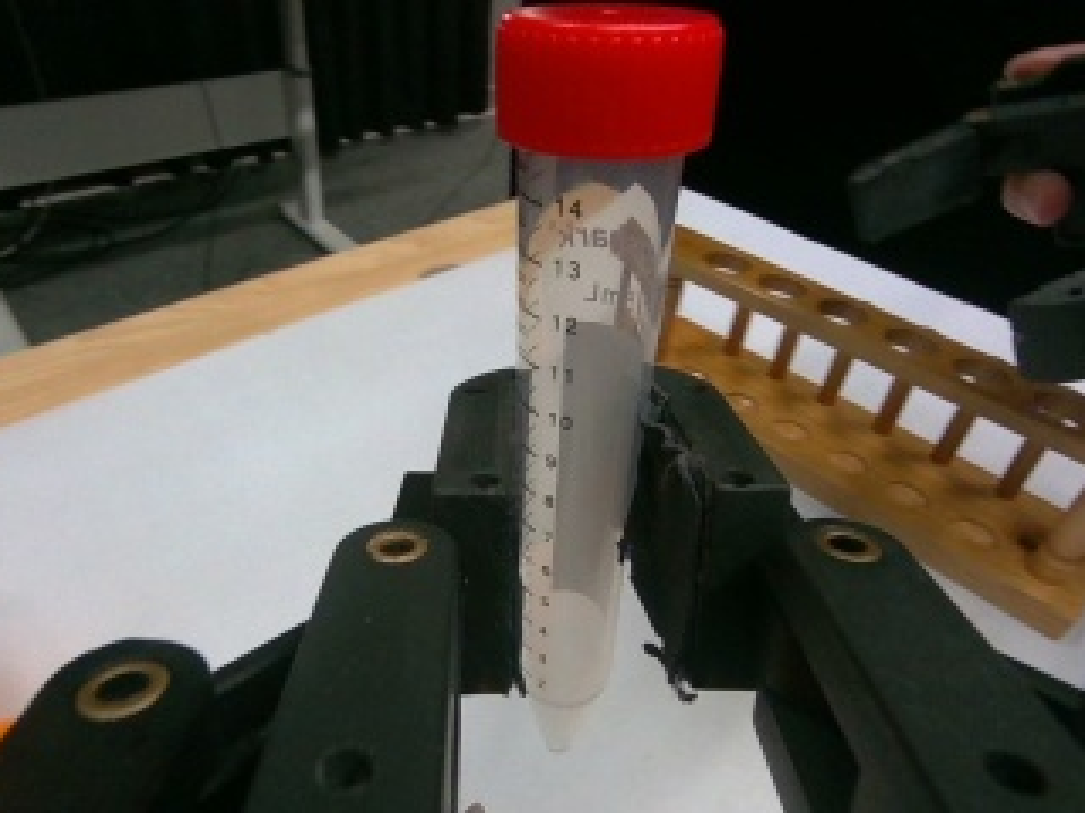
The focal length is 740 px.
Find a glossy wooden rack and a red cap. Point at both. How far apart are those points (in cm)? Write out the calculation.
Glossy wooden rack: at (1018, 547), depth ≈ 31.6 cm
Red cap: at (605, 72), depth ≈ 6.6 cm
Gap across the image ≈ 23.1 cm
Depth gap = 31.6 - 6.6 = 25.0 cm
Total distance = √(gap across the image² + depth gap²) = √(23.1² + 25.0²) = 34.0 cm
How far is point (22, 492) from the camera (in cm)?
32.1
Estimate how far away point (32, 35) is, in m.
1.558
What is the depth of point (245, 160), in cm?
218.2
